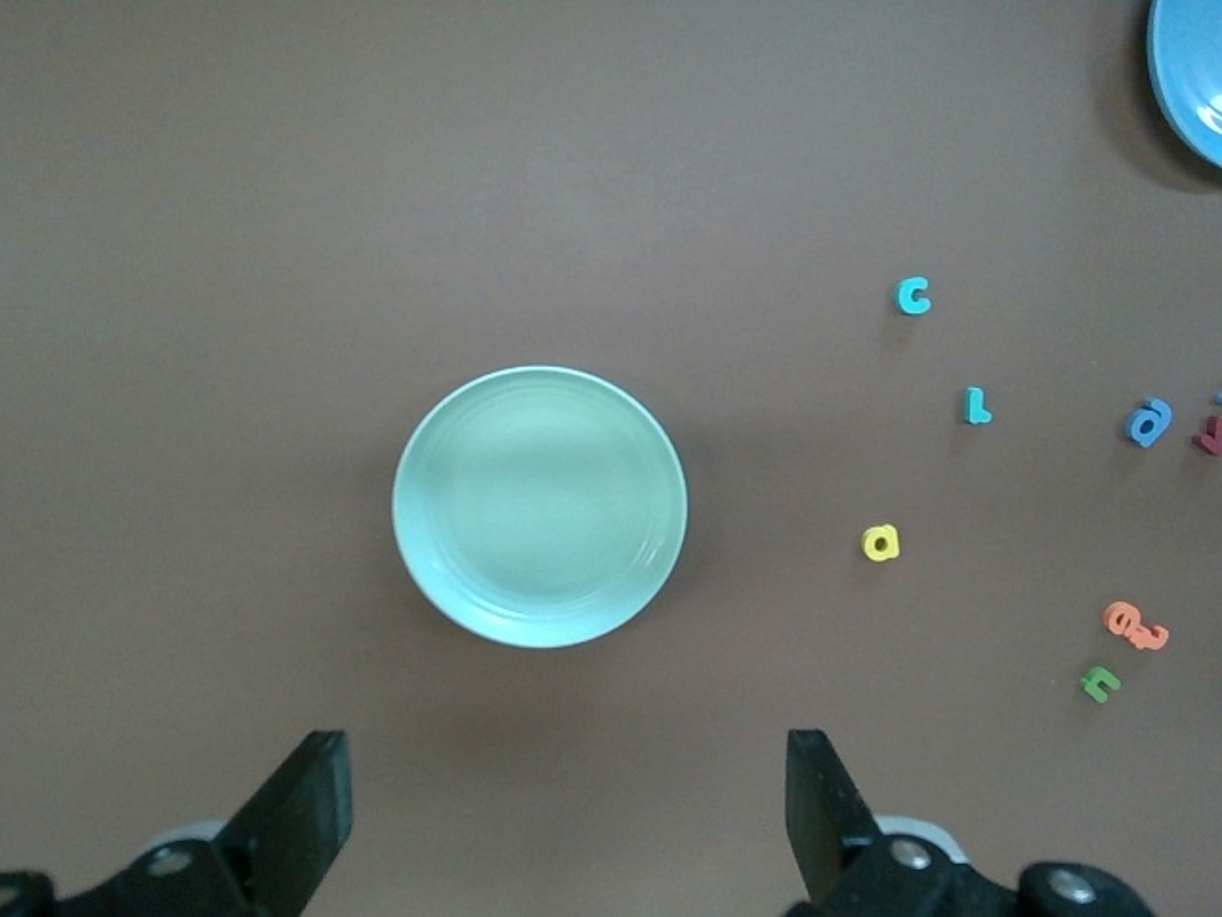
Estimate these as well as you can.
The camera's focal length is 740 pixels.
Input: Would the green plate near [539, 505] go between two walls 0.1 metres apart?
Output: No
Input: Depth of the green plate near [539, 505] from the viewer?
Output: Roughly 52.0 centimetres
